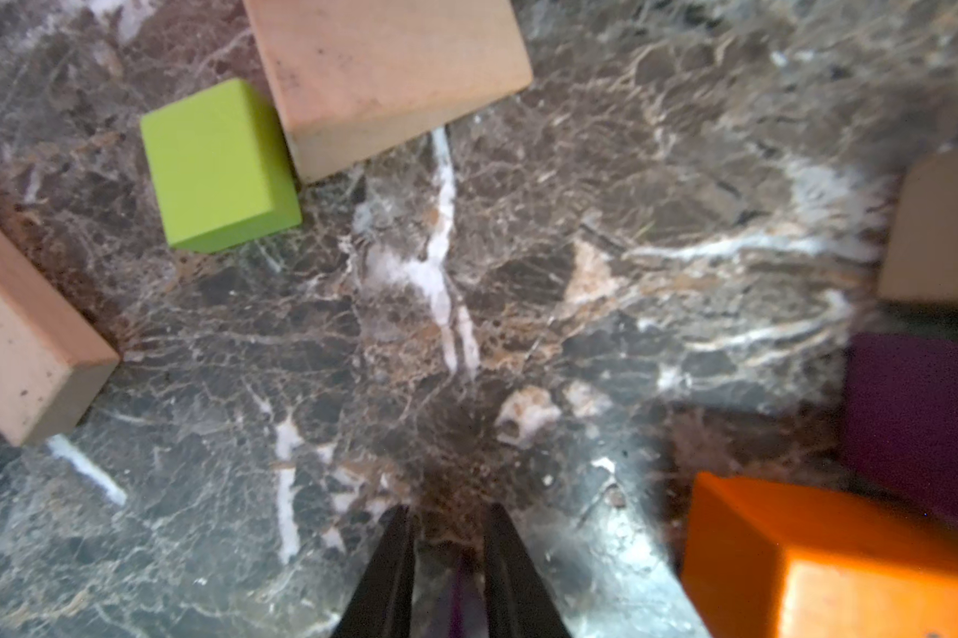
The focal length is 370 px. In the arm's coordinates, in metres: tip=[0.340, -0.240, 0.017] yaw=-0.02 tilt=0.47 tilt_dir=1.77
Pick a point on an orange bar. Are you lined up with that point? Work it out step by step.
Orange bar: at (813, 570)
Where the gripper would land: (449, 517)
Gap right in the image ~ 0.064 m
Gap up in the image ~ 0.012 m (measured in the arm's xy plane; from this camera angle, the point appears below the landing spot)
Image right, in the arm's axes = (cos(yaw), sin(yaw)) = (cos(-0.02), sin(-0.02)) = (1.000, -0.020)
Image up, in the arm's axes = (-sin(yaw), cos(yaw)) = (0.020, 1.000)
Move = gap right * image right + gap up * image up = 0.064 * (1.000, -0.020) + 0.012 * (0.020, 1.000) = (0.064, 0.011) m
Goal = tip + move = (0.340, -0.240) + (0.064, 0.011) = (0.404, -0.229) m
Length of the move = sqrt(0.064**2 + 0.011**2) = 0.065 m
Lined up (within 0.02 m)? 0.065 >= 0.02, so no
